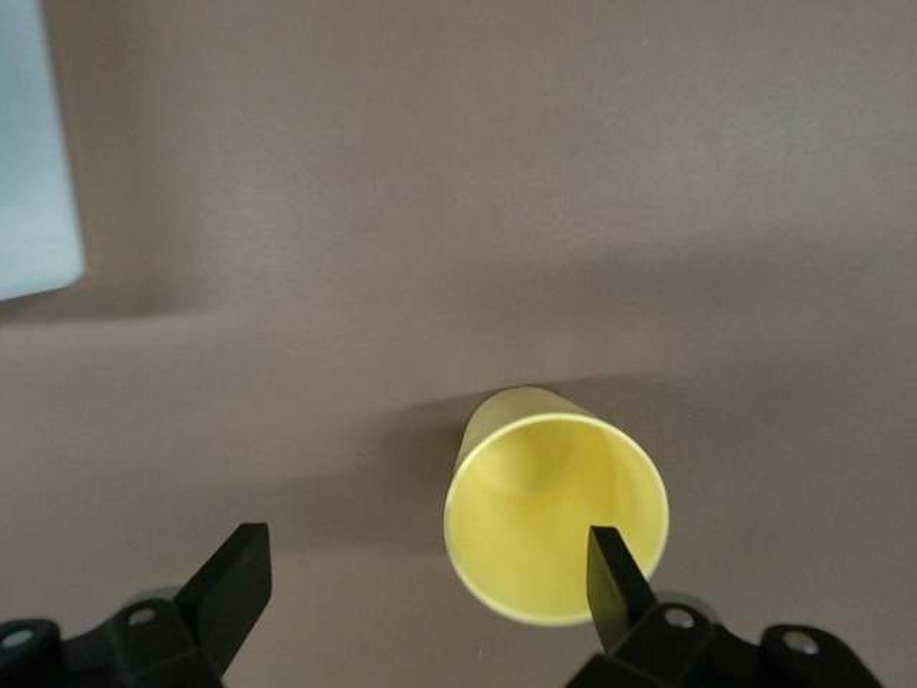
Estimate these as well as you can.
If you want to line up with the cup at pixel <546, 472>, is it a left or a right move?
right
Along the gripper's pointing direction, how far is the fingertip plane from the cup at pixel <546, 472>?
10.2 centimeters
